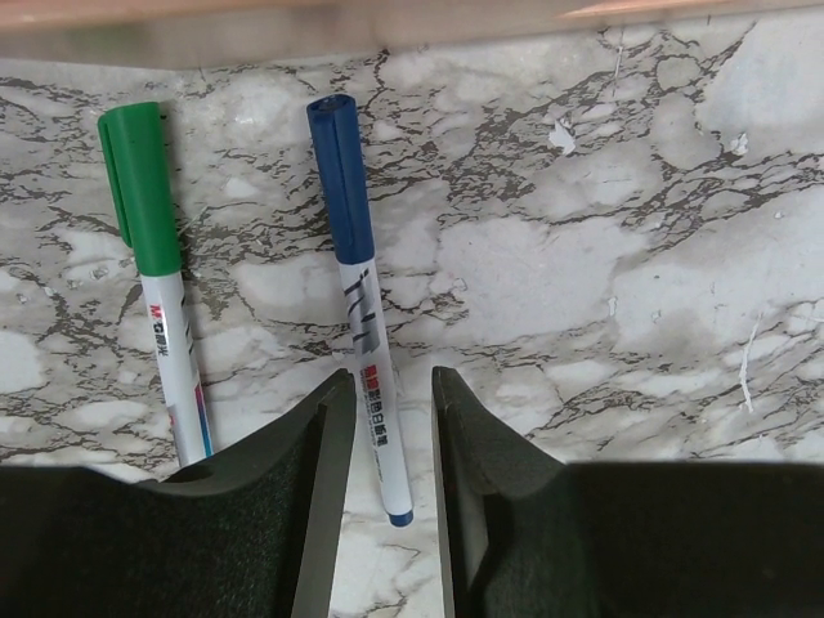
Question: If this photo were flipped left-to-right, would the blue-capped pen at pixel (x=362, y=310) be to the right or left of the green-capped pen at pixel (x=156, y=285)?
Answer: left

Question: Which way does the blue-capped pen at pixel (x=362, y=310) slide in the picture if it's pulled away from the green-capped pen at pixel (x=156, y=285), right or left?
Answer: right

